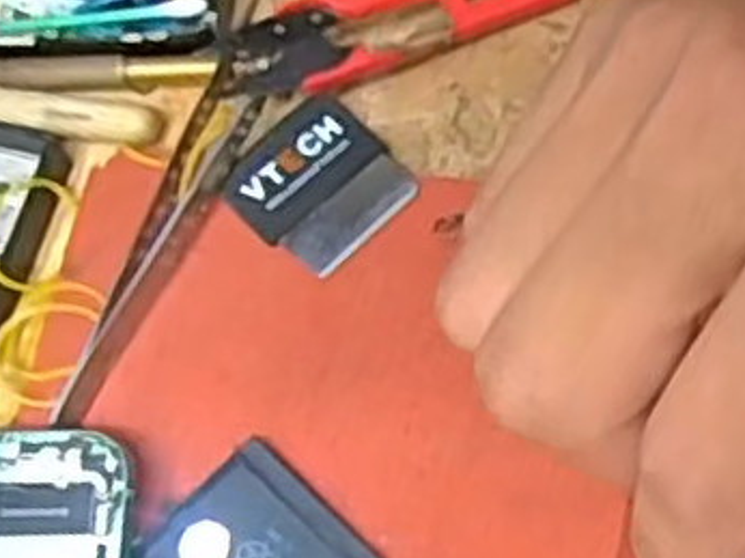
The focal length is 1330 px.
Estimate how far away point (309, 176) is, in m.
0.338
